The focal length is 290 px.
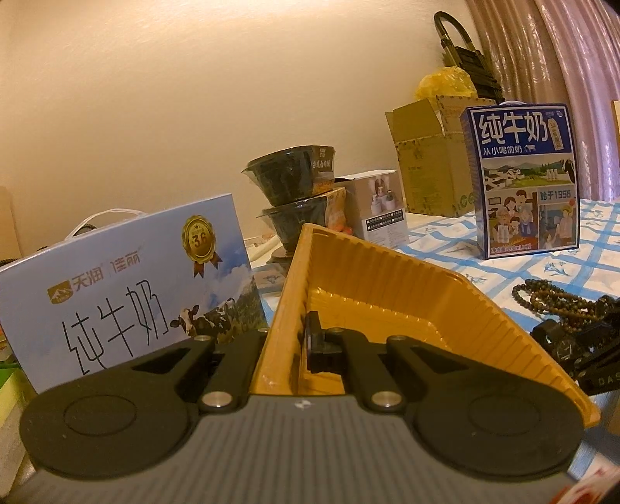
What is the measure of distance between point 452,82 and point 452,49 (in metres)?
0.453

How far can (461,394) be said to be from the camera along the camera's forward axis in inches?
2.12

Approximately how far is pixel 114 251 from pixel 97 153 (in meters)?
0.999

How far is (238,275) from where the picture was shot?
12.29 inches

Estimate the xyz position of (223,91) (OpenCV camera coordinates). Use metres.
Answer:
(-0.306, -0.606, 0.996)

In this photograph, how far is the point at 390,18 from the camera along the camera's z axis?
1.187m

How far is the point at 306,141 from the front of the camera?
1.140 metres

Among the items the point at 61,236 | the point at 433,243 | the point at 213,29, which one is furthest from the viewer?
the point at 213,29

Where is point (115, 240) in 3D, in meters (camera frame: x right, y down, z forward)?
(-0.136, -0.004, 0.181)

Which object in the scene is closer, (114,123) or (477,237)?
(477,237)

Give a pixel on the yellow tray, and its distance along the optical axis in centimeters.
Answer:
(387, 294), 31.4 centimeters

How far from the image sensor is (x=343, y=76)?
1151 mm

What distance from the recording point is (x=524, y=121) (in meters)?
0.357

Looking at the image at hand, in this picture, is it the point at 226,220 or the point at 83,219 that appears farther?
the point at 83,219

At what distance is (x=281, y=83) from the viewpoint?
106.8cm

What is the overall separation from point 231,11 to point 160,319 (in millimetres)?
1328

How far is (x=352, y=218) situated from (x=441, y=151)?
0.446 m

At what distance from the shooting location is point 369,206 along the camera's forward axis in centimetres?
58.6
